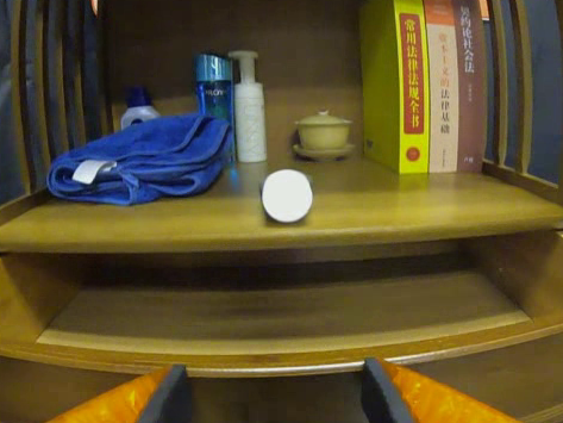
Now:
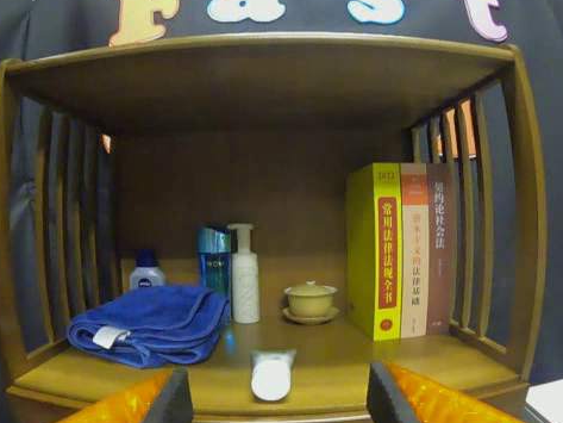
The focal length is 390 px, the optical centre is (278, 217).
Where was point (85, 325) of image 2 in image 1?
[64, 164]
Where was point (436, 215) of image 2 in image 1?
[463, 38]
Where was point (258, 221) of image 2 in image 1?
[263, 51]
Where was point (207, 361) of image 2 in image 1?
[208, 192]
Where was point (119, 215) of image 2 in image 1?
[109, 61]
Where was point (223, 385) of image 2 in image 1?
[228, 212]
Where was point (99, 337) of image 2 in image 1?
[80, 173]
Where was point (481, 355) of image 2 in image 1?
[525, 192]
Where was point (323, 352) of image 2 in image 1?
[342, 183]
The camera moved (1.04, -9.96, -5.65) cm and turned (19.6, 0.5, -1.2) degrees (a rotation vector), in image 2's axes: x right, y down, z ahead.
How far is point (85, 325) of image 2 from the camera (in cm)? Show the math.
Same point in image 1: (64, 164)
Lens distortion: too large to triangulate
Depth ≈ 45.2 cm
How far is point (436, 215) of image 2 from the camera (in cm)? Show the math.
Same point in image 1: (463, 38)
Lens distortion: too large to triangulate
Depth ≈ 54.5 cm
